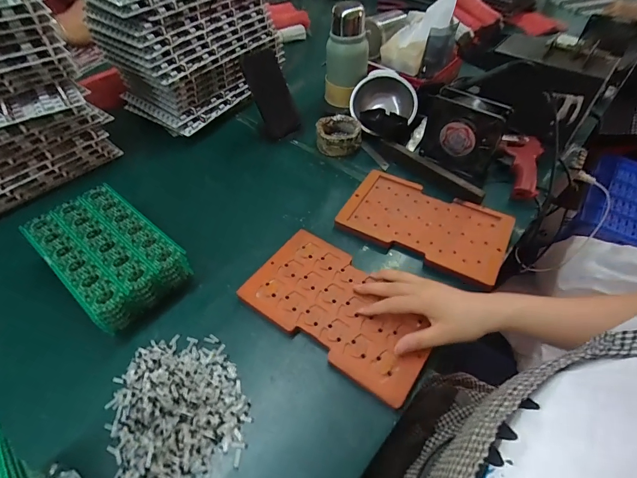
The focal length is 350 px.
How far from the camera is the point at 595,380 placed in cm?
23.5

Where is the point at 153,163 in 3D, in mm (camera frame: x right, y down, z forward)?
(-306, -140, 647)

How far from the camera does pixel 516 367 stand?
0.57 meters

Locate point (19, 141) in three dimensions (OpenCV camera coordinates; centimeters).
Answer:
(-45.1, -14.8, 52.7)

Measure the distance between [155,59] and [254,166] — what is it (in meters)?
0.23

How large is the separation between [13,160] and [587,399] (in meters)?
0.75

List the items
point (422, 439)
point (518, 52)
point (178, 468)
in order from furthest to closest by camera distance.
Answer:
1. point (518, 52)
2. point (422, 439)
3. point (178, 468)

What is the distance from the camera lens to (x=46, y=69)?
0.52 m

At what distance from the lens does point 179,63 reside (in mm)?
598

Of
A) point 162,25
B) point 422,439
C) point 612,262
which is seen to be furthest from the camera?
point 612,262

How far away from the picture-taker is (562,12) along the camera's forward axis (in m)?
1.23

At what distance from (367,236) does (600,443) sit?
353mm

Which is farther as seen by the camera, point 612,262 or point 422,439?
point 612,262

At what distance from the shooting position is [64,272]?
1.372 ft

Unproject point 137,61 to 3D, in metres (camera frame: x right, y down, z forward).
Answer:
(-0.303, -0.297, 0.583)

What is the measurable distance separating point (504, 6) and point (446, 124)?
1002mm

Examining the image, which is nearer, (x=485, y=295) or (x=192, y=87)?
(x=485, y=295)

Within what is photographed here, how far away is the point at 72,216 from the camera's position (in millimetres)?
477

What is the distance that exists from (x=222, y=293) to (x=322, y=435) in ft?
0.72

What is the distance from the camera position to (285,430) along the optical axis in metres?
0.37

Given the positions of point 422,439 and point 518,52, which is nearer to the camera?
point 422,439

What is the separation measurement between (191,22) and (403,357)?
2.080 feet

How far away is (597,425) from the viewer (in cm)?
21.6
